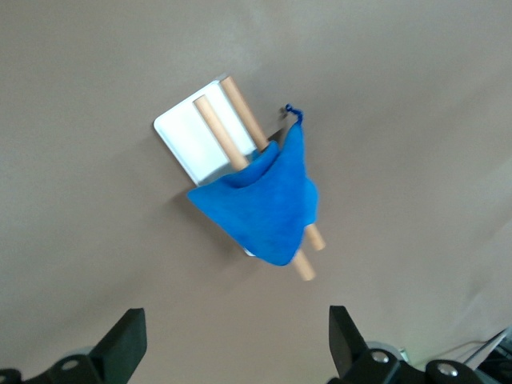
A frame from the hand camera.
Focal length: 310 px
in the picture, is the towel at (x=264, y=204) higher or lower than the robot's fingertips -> higher
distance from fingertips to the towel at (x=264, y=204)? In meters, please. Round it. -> 0.16
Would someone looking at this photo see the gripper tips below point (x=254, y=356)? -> no
